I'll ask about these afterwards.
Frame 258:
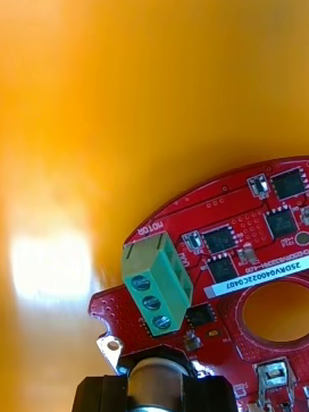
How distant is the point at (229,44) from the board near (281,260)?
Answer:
0.051 m.
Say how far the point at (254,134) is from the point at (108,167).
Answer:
0.035 m.
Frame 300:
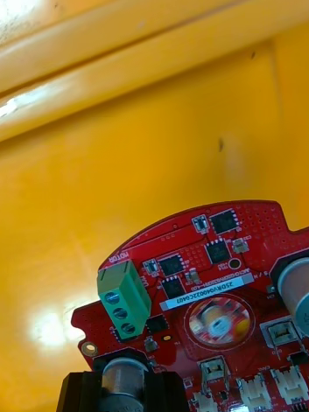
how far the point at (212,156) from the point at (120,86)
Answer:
0.100 m.
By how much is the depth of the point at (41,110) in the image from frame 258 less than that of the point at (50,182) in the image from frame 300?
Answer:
0.118 m.
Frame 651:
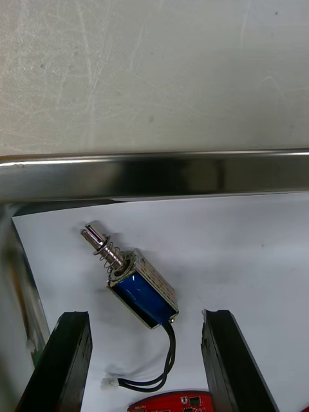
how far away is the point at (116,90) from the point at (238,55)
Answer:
0.044 m.
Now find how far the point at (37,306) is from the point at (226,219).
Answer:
0.093 m.
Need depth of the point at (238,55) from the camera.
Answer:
0.086 m.
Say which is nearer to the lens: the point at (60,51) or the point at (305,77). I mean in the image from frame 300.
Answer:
The point at (60,51).
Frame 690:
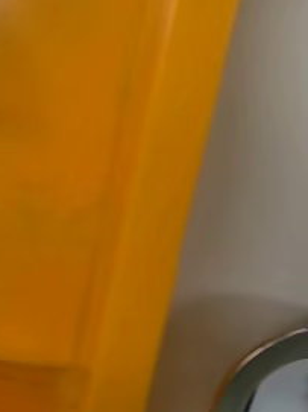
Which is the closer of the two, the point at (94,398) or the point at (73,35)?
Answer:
The point at (94,398).
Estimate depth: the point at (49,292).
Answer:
0.225 m.
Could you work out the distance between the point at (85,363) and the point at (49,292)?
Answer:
0.047 m.
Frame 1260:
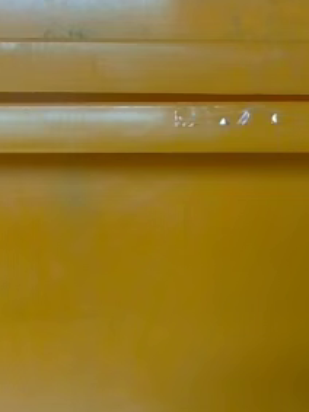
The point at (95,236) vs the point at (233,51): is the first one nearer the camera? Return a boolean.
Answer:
False
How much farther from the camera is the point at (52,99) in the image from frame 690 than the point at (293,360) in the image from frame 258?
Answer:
0.090 m.
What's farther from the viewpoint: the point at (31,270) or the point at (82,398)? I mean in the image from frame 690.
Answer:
The point at (31,270).
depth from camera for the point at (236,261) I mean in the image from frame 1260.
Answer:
0.251 m.
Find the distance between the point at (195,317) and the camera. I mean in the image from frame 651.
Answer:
0.124 m.
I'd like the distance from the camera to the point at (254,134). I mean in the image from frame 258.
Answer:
0.102 m.
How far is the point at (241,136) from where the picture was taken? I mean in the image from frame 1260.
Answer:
0.178 m.
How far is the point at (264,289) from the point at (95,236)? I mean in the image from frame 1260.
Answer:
0.079 m.
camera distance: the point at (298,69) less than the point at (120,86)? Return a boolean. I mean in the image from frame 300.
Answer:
False
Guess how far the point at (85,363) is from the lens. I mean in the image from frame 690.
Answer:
0.185 m.
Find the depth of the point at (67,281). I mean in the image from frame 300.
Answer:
0.243 m.
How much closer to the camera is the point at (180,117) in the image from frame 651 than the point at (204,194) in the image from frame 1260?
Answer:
0.156 m.
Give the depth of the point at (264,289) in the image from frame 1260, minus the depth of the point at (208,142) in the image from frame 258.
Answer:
0.150 m.
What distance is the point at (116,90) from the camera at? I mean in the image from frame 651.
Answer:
0.088 m.
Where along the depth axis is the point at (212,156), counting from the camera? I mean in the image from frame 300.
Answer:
0.221 m.
